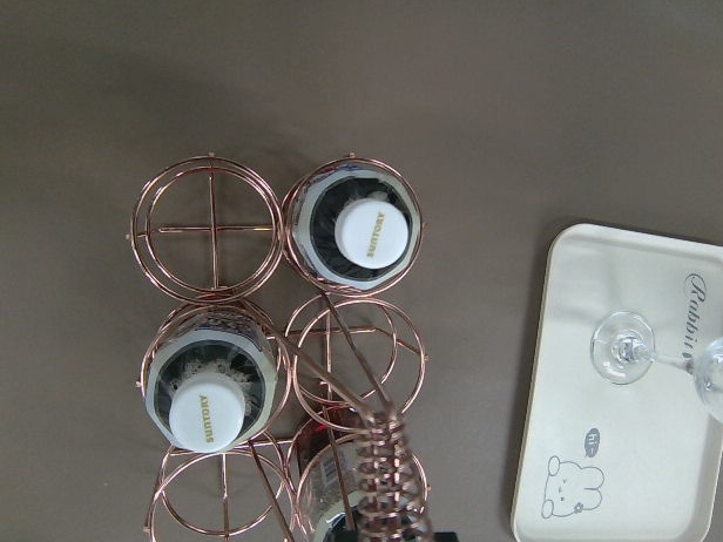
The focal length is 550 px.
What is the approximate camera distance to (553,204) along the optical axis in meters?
0.496

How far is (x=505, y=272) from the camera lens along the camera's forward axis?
19.19 inches

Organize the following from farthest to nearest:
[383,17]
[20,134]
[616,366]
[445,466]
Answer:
[616,366] > [445,466] > [383,17] > [20,134]

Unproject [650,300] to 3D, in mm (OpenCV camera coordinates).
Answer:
(276, 29, 522)

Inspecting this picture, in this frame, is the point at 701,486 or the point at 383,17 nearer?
the point at 383,17

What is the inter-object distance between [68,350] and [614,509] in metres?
0.505

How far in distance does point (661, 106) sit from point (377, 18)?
0.285m

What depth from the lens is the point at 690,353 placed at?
53.6 centimetres

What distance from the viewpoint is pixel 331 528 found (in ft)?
1.011

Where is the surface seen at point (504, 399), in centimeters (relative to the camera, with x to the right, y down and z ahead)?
(12.8, 11.6, 49.2)

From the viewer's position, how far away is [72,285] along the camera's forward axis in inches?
15.94

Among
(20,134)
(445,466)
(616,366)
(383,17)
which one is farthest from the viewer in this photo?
(616,366)

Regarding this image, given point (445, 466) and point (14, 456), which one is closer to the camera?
point (14, 456)

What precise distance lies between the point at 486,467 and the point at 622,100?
14.19 inches

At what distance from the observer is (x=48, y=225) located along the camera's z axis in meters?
0.400

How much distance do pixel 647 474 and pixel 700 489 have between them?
0.067 meters

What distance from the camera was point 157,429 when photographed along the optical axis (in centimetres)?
42.2

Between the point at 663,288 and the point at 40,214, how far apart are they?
54.3cm

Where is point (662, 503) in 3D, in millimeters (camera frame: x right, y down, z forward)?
(296, 229, 536)

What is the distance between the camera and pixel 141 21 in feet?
1.341

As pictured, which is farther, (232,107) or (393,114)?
(393,114)

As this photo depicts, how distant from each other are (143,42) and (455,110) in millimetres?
255

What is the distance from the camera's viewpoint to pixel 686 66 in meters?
0.524
